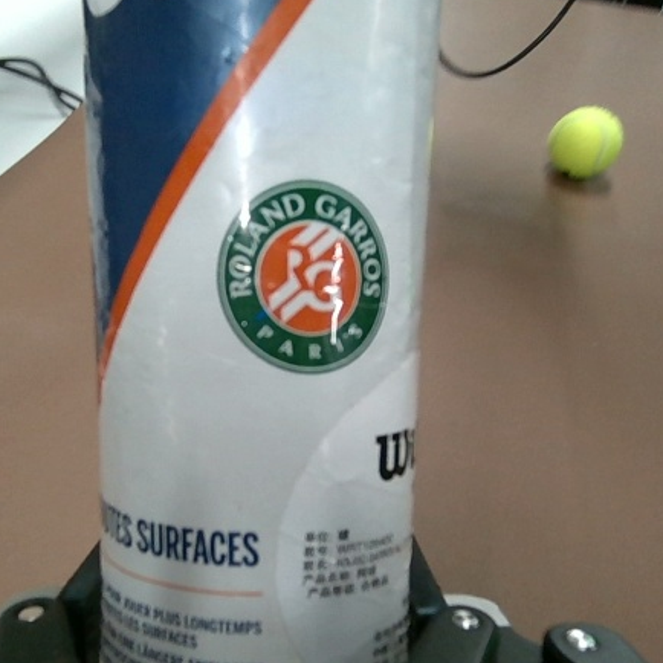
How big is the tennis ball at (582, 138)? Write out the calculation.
Actual size ≈ 6.8 cm
Endpoints: (561, 118), (609, 165)
Size in pixels = √((609 - 561)² + (165 - 118)²) = 67 px
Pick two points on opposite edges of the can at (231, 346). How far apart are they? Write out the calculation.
Actual size ≈ 5.7 cm
Endpoints: (100, 346), (417, 346)
Size in pixels = 417 - 100 = 317 px
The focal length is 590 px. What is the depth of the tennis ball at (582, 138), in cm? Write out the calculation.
Distance from the camera = focal length · actual size / size in pixels = 590 · 6.8 / 67 = 59.9 cm
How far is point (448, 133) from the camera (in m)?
0.674
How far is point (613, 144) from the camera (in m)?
0.591
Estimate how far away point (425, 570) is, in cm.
13.4
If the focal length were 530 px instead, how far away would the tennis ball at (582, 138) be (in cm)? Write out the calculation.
Distance from the camera = focal length · actual size / size in pixels = 530 · 6.8 / 67 = 53.8 cm
